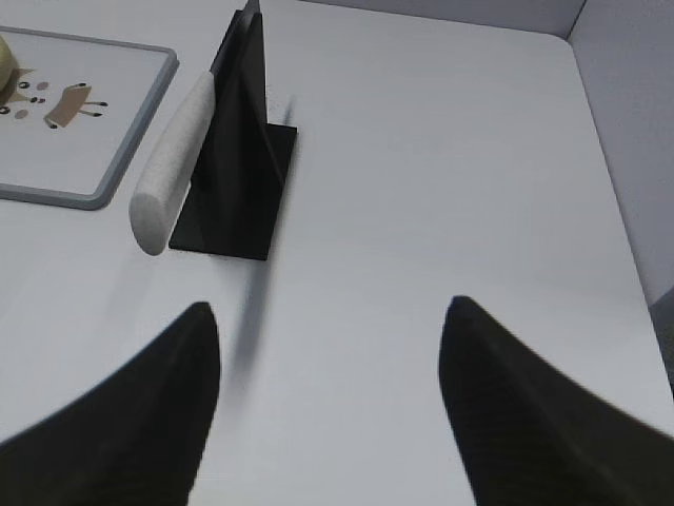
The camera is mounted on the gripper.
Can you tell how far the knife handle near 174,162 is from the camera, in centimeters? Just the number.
26.9

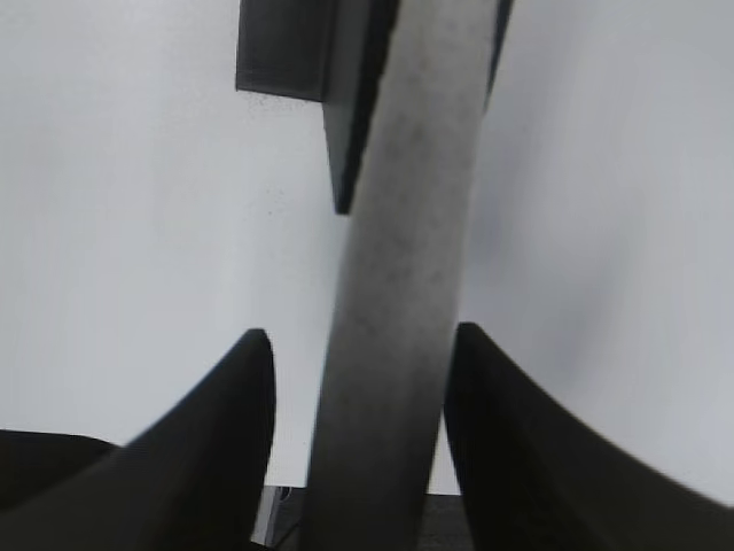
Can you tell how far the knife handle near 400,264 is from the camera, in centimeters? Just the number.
8.0

